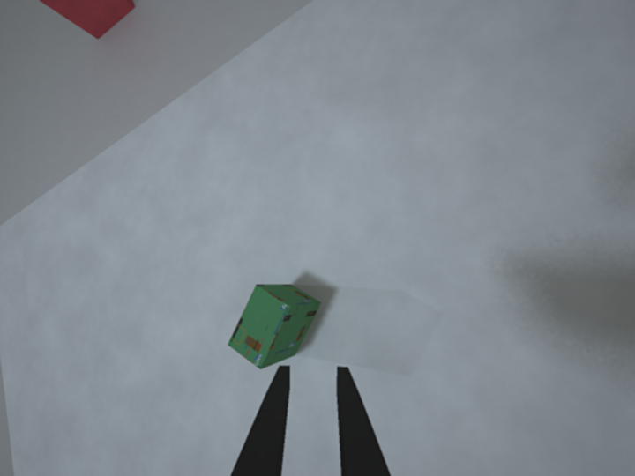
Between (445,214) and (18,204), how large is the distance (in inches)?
83.37

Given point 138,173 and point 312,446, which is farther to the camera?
point 138,173

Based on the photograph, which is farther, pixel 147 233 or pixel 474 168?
pixel 147 233

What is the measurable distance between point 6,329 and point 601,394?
0.748 m

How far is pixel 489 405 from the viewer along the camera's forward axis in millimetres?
297

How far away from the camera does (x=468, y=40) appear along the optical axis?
1.111 feet

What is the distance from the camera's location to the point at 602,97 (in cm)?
29.2

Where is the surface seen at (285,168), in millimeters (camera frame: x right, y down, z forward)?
(-36, -76, 399)

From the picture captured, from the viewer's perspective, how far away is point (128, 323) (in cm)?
46.1

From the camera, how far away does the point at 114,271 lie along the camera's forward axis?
482 mm

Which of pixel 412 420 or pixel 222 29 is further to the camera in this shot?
pixel 222 29

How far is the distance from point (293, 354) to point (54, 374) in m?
0.378

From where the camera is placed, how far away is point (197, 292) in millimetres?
425

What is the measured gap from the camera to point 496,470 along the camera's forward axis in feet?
0.951

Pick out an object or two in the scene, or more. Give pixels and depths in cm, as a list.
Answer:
- box [273,323]: 30.5 cm

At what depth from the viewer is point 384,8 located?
1.234ft

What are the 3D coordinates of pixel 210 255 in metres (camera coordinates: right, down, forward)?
(-0.126, 0.020, 0.424)

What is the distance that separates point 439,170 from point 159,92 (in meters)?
1.460
